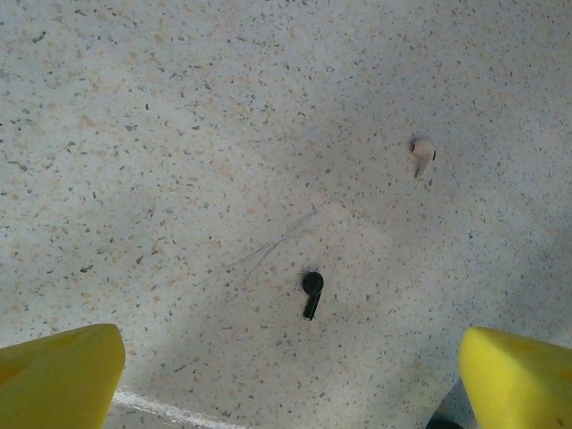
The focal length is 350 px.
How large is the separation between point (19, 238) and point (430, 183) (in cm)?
27.5

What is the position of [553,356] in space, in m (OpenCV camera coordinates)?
(0.055, 0.029, 0.072)

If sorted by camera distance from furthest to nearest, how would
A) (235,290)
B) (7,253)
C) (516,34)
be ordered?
(516,34)
(235,290)
(7,253)

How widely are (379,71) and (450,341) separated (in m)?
0.227

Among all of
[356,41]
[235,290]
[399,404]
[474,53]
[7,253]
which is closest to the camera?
[7,253]

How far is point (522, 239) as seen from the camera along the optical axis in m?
0.332

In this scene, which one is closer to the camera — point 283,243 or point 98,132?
point 98,132

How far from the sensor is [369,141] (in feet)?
0.849

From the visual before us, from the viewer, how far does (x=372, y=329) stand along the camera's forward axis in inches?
10.32

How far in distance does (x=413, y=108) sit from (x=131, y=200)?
216 millimetres

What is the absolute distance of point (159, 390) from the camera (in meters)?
0.202

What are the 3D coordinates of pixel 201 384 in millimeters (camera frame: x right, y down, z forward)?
(-51, 102, 211)

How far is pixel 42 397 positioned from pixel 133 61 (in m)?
0.177

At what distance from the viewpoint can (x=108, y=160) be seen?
189 millimetres

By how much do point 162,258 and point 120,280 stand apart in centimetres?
2.5

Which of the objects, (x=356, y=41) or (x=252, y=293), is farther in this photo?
(x=356, y=41)

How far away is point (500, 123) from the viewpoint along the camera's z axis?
12.46 inches

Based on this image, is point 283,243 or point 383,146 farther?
point 383,146

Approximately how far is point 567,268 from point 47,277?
1.485ft

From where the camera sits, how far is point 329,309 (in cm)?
24.7

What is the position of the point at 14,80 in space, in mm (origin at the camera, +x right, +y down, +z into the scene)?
(-134, -66, 172)

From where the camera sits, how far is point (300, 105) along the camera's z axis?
0.772 feet

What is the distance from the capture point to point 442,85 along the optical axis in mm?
287
